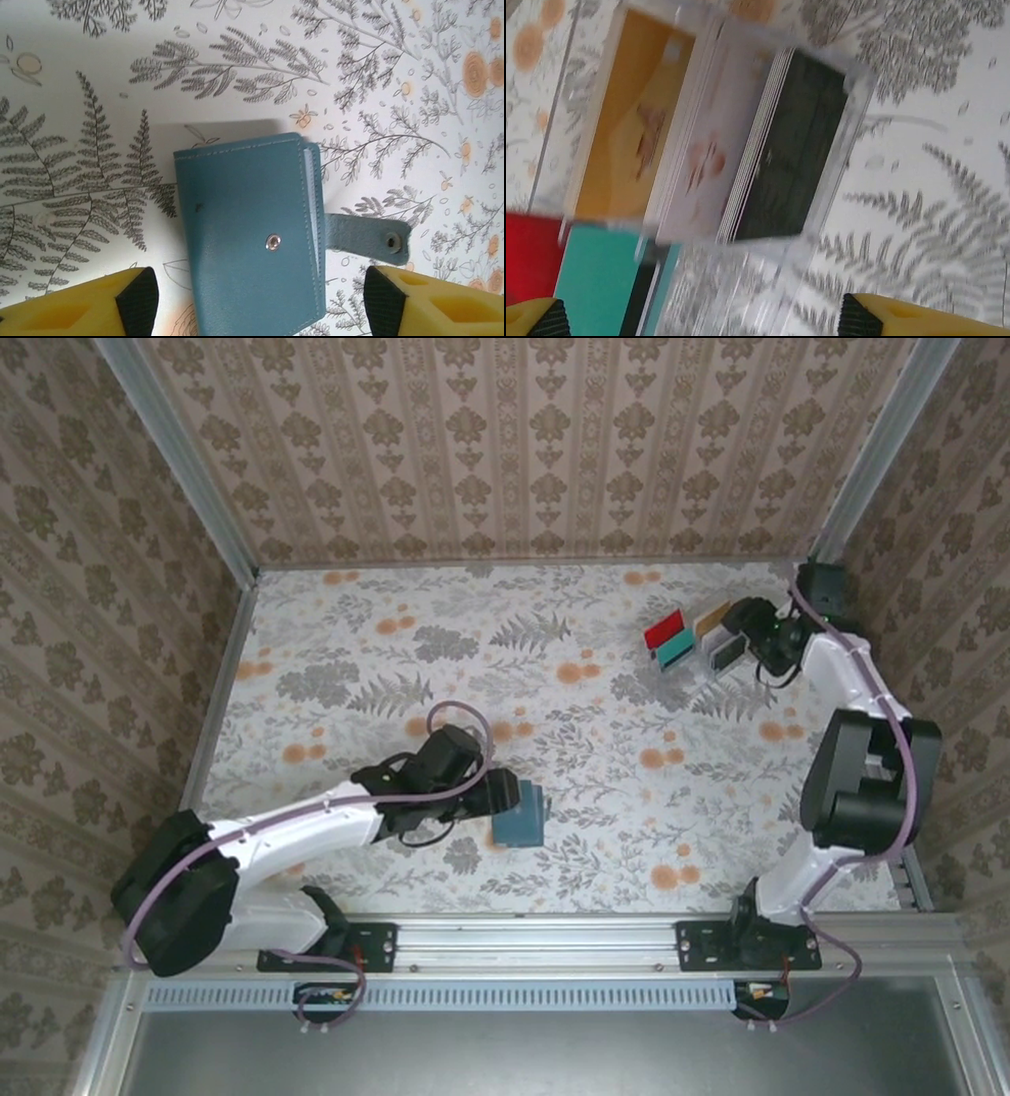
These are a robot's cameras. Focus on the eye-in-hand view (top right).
- What's the straight-line gap from fingertip to the red card near [512, 259]?
- 0.11 meters
- How far away from the fingertips is the white card near [706, 147]?
- 0.08 meters
- I'm teleoperating. How do I nudge the gripper in its own frame to get to the tan card near [625, 111]?
- 0.03 meters to the left, 0.02 meters up and 0.08 meters forward
- need to line the fingers up with the teal card near [599, 295], which way, left or right?
- left
- how far till the fingertips are even with the teal card near [599, 295]
- 0.07 meters
